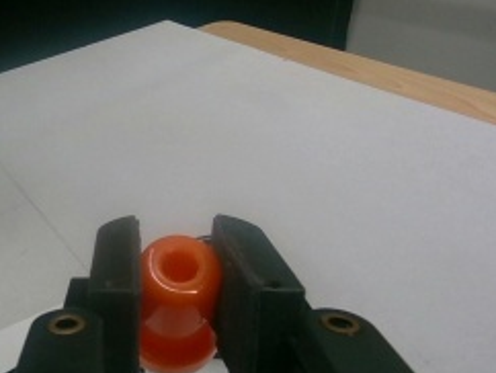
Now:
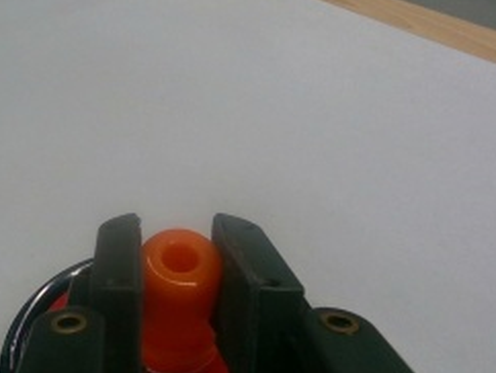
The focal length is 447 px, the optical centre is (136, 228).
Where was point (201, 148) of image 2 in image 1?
[249, 180]
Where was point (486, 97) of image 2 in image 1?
[448, 136]
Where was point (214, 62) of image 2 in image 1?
[252, 123]
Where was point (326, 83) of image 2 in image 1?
[333, 133]
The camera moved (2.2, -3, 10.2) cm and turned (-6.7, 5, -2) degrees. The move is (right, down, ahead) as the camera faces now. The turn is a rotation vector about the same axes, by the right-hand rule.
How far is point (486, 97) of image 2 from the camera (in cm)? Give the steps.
In image 1: (448, 136)
Lens distortion: small
Corrected for the turn = (448, 136) rotated by (6.7, -5, 2) degrees = (405, 97)
Shift in x = 405 - 486 = -81 px
Pixels from centre = 405 - 136 = 269 px
Depth = (focal length × move right - pixels from centre × move ahead) / shift = (447 × 2.2 - 269 × 10.2) / (-81) = (983.4 - 2743.8) / (-81) = -1760.4 / (-81) = 21.7 cm
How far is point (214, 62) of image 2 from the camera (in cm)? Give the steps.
In image 1: (252, 123)
Lens distortion: small
Corrected for the turn = (252, 123) rotated by (6.7, -5, 2) degrees = (219, 72)
Shift in y = 72 - 62 = 10 px
Pixels from centre = 72 - 228 = -156 px
Depth = (focal length × move down - pixels from centre × move ahead) / shift = (447 × (-3) - (-156) × 10.2) / 10 = (-1341 - (-1591.2)) / 10 = 250.2 / 10 = 25.0 cm
